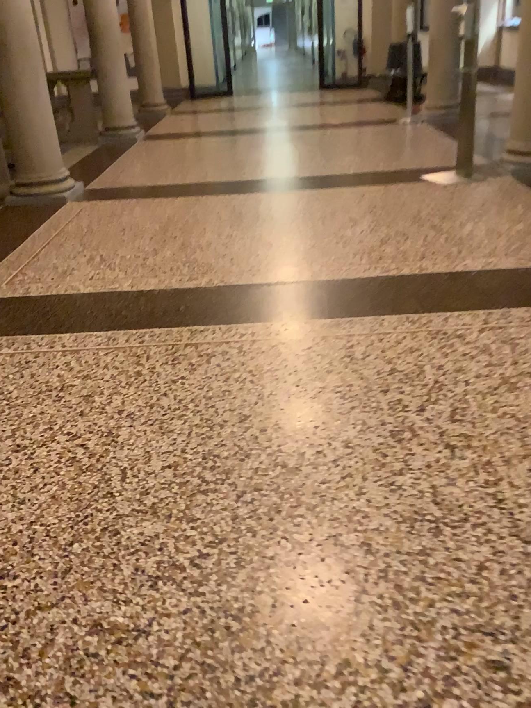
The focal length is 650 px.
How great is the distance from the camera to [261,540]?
1.79 metres

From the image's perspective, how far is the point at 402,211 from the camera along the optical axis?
450 centimetres

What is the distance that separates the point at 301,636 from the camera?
1.50 meters

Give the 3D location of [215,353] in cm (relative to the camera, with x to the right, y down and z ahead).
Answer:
(-21, 0, 280)

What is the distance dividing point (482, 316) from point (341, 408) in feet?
3.37

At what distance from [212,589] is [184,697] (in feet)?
0.95

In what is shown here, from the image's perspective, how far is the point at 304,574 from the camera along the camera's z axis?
1668 mm

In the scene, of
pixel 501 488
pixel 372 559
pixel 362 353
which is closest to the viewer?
pixel 372 559

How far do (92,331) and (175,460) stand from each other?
3.92 ft

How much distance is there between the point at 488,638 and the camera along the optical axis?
1461 mm

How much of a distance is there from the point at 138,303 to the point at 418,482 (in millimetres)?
1907

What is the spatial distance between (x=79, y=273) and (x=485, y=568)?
9.64 feet

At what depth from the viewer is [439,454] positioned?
206 cm

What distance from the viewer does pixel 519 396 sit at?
7.62 ft

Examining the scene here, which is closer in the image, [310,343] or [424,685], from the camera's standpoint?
[424,685]

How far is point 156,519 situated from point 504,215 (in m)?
3.39

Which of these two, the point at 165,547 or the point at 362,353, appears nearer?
the point at 165,547

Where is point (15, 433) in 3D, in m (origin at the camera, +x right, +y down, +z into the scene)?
(-0.90, 0.28, 2.35)

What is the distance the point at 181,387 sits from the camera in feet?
8.39

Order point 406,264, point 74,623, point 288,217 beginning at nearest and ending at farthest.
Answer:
point 74,623
point 406,264
point 288,217

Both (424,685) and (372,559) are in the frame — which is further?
(372,559)

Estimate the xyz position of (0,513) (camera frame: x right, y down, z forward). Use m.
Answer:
(-0.79, 0.47, 1.96)

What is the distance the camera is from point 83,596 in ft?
5.41
